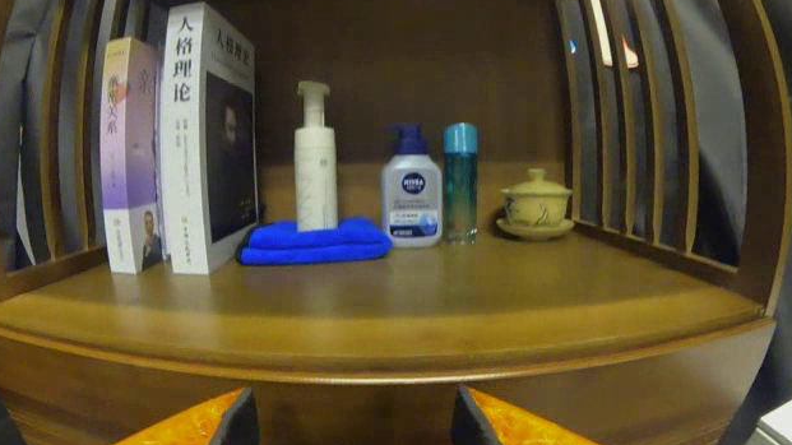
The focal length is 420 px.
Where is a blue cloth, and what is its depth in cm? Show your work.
Position in the image: (356, 241)
Edge pixels: (245, 245), (388, 237)
Size in the image = sqrt((388 - 245)^2 + (245 - 237)^2) = 143 px
Real size: about 12.7 cm
Depth = focal length * real size / size in the image = 420 * 12.7 / 143 = 37.3 cm
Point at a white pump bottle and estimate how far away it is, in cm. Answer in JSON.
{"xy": [316, 139], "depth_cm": 41.0}
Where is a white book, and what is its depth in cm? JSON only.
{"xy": [208, 72], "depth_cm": 32.1}
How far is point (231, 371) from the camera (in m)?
0.183
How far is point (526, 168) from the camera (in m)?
0.508
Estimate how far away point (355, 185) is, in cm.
52.0
